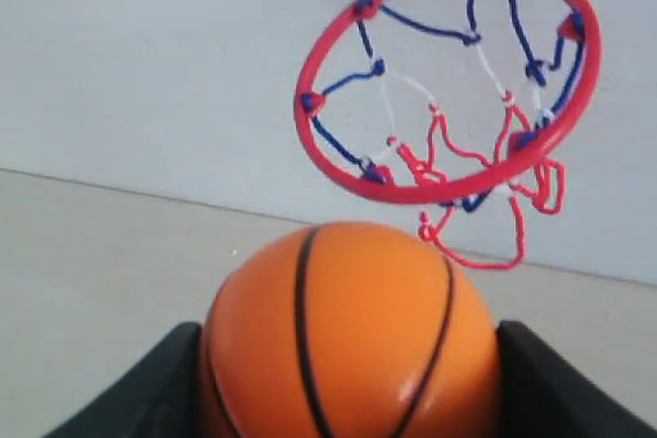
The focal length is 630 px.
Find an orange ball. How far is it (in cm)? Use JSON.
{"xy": [350, 367], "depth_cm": 9.0}
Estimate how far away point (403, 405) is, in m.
0.09
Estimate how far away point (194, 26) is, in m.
0.36
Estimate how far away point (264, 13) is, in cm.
33.1
